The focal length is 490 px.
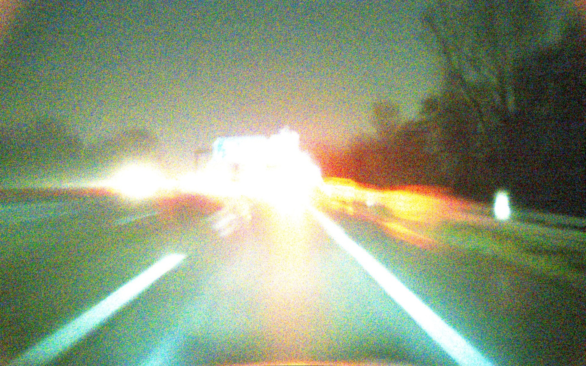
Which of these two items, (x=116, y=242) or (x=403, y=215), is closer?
(x=116, y=242)

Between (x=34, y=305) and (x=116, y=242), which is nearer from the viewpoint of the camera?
(x=34, y=305)

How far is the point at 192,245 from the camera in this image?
11311 mm

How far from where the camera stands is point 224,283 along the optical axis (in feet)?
24.1

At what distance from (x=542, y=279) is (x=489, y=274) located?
1.25 meters

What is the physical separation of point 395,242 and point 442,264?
12.5 feet

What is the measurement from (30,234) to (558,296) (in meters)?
12.9

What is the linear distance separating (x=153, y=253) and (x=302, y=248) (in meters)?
3.33

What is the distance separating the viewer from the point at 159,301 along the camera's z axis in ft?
20.5

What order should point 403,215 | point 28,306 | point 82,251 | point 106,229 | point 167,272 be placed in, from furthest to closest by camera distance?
point 403,215, point 106,229, point 82,251, point 167,272, point 28,306

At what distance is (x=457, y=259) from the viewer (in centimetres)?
979

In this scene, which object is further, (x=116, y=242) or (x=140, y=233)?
(x=140, y=233)

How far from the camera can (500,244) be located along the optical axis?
10.9 metres

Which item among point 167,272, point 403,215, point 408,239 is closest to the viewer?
point 167,272

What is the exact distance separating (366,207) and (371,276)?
65.3ft

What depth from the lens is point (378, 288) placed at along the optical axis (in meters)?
7.11

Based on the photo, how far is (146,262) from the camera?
363 inches

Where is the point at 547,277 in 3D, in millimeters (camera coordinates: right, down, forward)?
(4437, 1645, 8753)

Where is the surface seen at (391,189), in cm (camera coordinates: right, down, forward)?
(732, 72, 3845)

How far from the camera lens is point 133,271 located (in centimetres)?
820

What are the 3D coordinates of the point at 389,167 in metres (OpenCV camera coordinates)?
(6.82, -0.88, 36.77)

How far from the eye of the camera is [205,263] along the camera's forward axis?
30.1 feet

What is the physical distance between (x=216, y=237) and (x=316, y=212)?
39.0ft
